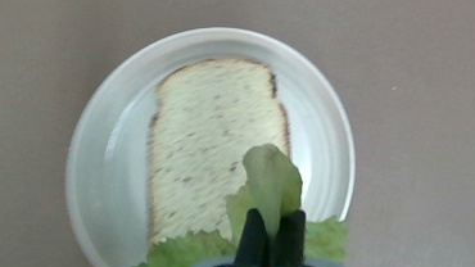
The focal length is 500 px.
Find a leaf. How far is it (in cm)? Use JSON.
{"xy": [265, 193], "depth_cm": 15.1}
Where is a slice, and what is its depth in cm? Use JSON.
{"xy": [211, 150], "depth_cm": 35.3}
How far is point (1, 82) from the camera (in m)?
0.381
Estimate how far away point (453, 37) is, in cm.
40.3
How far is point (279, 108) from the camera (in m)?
0.364
